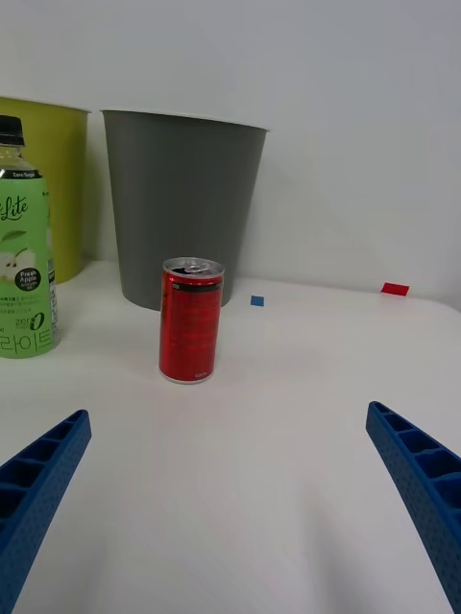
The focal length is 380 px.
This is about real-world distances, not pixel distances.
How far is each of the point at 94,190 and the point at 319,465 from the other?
20.83 inches

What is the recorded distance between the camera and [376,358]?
433 mm

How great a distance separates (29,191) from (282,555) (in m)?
0.317

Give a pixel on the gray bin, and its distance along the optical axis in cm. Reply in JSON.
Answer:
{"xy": [181, 212], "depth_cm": 42.3}

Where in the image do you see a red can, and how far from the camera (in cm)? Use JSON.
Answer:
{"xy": [190, 318], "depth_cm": 31.3}

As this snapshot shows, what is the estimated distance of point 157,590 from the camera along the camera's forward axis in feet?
0.604

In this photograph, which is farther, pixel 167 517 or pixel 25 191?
pixel 25 191

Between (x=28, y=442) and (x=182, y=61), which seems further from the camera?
(x=182, y=61)

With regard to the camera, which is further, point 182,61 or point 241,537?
point 182,61

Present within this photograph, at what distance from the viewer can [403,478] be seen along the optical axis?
11.7 centimetres

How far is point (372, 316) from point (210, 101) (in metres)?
0.393

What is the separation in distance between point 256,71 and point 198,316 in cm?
40.8

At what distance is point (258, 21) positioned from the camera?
0.505 meters

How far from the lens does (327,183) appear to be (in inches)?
23.16

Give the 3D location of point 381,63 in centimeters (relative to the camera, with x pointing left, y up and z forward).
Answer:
(-21.2, 34.0, 51.9)

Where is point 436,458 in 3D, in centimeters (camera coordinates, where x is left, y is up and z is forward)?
(-6.4, -4.7, 11.5)

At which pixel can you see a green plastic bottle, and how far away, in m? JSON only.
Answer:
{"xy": [23, 256], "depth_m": 0.316}

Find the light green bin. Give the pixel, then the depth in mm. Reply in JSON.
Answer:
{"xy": [57, 183], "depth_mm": 474}

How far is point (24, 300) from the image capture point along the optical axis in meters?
0.330

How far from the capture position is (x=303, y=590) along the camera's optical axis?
0.629 feet

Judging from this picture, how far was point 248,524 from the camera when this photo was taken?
0.730ft
